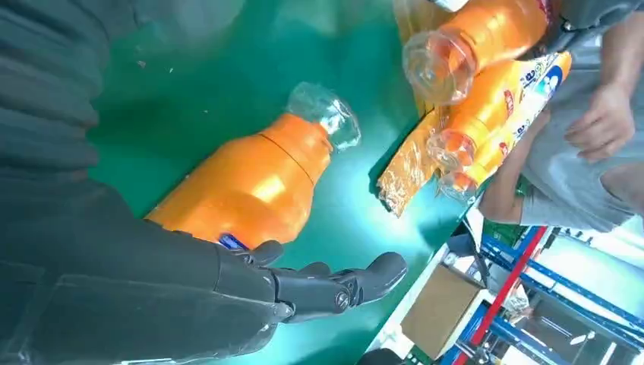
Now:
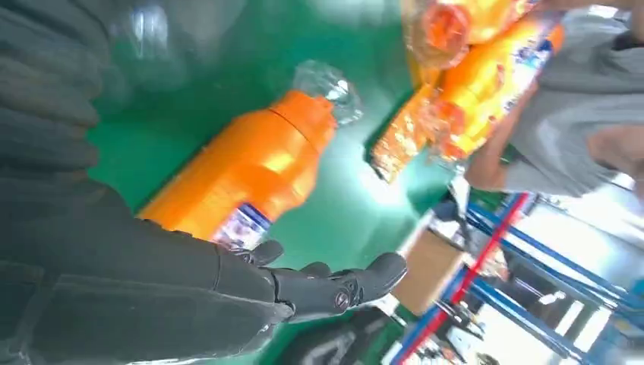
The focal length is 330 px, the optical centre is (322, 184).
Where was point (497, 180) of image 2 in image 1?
[512, 212]
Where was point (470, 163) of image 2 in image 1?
[483, 194]
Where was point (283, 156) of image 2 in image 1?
[273, 183]
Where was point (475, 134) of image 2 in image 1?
[486, 162]
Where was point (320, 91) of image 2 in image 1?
[315, 115]
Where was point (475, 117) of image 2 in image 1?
[485, 145]
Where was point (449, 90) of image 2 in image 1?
[456, 119]
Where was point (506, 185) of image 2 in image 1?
[522, 217]
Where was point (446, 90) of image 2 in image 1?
[453, 119]
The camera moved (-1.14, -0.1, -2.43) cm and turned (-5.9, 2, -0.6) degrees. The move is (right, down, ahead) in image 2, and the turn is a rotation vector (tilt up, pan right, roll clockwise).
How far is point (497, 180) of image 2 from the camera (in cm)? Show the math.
In image 1: (512, 212)
Lens distortion: small
Without the rotation = (512, 212) rotated by (5.9, -2, 0.6) degrees = (496, 180)
Disparity in x = 496 − 497 = -1 px, too small to triangulate
Depth ≈ 97.5 cm
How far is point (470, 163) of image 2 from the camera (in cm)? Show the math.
In image 1: (483, 194)
Lens distortion: small
Without the rotation = (483, 194) rotated by (5.9, -2, 0.6) degrees = (469, 162)
Disparity in x = 469 − 470 = -1 px, too small to triangulate
Depth ≈ 97.6 cm
